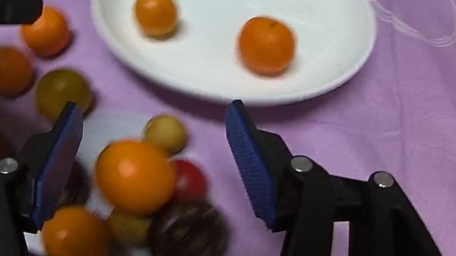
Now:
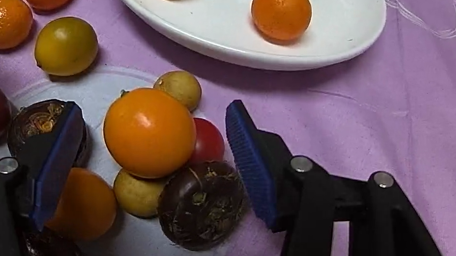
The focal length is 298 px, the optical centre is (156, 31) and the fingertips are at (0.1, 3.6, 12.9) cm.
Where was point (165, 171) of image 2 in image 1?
[152, 207]
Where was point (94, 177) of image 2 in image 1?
[89, 213]
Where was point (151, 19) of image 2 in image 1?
[137, 66]
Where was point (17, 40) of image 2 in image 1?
[20, 90]
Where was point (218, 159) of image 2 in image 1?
[201, 195]
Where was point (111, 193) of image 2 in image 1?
[105, 228]
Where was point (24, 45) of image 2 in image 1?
[26, 94]
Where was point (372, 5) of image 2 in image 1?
[361, 26]
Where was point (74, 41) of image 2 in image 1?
[68, 92]
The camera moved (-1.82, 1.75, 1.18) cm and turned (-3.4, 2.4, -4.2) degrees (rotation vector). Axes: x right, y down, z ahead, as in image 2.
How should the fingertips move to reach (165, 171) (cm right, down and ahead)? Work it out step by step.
In image 1: (152, 207)
Lens distortion: too large to triangulate
Depth ≈ 11.0 cm
Right of the camera ≈ 0.3 cm
Down from the camera ≈ 5.6 cm
Offset = (right, down, depth) - fingertips = (0.3, 5.6, 11.0) - (0.1, 3.6, 12.9) = (0.2, 2.0, -1.9) cm
Is that point where the fingertips would close? maybe
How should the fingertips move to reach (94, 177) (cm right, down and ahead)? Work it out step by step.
In image 1: (89, 213)
Lens distortion: too large to triangulate
Depth ≈ 11.6 cm
Right of the camera ≈ -2.7 cm
Down from the camera ≈ 6.3 cm
Offset = (right, down, depth) - fingertips = (-2.7, 6.3, 11.6) - (0.1, 3.6, 12.9) = (-2.8, 2.7, -1.3) cm
Is that point where the fingertips would close? no
